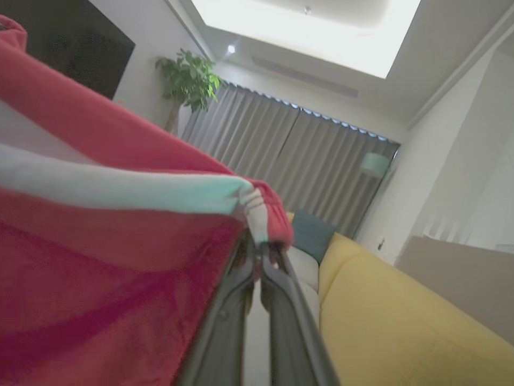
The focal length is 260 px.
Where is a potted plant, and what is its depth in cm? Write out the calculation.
Position in the image: (191, 82)
Endpoints: (163, 92), (219, 84)
Apparent size = sqrt((219 - 163)**2 + (92 - 84)**2) = 57 px
Real size ~ 70.3 cm
Distance from the camera = focal length * real size / apparent size = 260 * 70.3 / 57 = 320.7 cm
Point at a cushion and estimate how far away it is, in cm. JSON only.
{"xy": [312, 231], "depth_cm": 279.4}
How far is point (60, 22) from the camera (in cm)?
193.9
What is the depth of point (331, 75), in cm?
335.2
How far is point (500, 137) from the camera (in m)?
1.557
